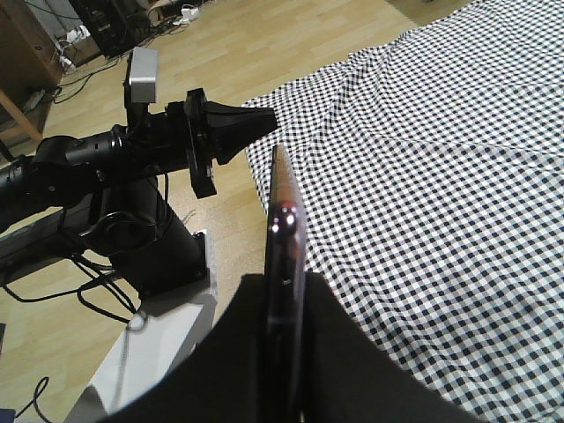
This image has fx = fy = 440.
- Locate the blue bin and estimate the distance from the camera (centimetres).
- not in this picture
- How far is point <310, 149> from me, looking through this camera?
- 112.5 cm
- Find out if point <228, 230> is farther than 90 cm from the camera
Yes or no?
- yes
